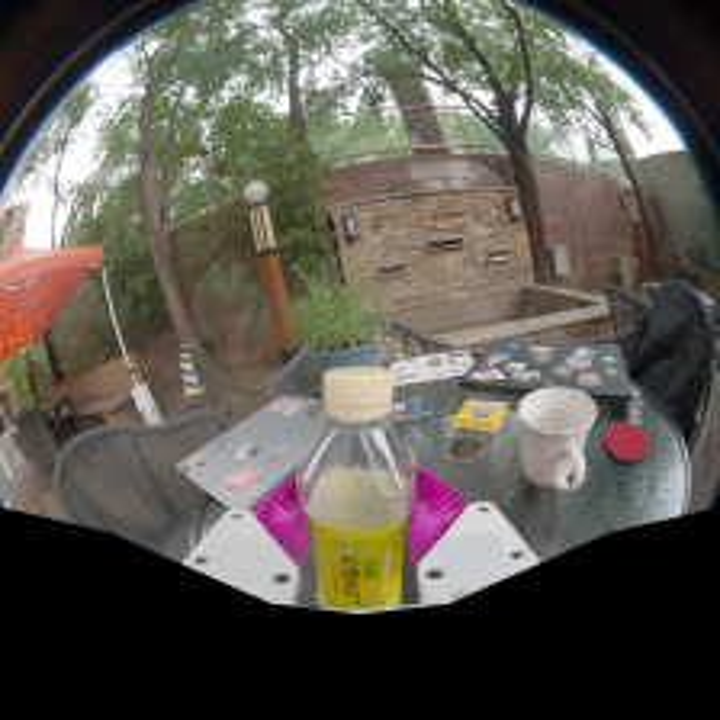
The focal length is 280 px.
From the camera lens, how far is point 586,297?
6.533 ft

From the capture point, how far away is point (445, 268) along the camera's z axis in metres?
3.216

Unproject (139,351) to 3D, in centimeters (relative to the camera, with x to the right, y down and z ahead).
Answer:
(-314.0, -9.1, 303.2)

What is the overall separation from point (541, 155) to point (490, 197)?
134.1cm

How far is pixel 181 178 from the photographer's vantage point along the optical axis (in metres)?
2.224

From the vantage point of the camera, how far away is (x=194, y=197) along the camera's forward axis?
234.6 centimetres

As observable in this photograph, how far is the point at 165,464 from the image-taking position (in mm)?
682

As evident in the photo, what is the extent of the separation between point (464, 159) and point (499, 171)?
54.5 centimetres

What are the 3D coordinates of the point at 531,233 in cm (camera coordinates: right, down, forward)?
(234.1, -172.5, 304.6)

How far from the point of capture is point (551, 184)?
268.8 centimetres

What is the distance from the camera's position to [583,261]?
3.012 metres

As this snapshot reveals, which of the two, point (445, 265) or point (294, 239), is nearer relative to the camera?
point (294, 239)

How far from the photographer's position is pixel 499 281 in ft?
10.678

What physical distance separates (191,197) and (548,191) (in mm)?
4622

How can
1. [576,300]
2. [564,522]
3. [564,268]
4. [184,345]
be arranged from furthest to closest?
[564,268], [184,345], [576,300], [564,522]

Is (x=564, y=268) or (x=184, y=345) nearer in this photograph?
(x=184, y=345)

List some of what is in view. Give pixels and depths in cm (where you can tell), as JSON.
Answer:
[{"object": "counter", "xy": [496, 512]}, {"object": "white mug", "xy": [557, 435], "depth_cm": 21.3}]

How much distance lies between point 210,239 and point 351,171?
72.42 inches
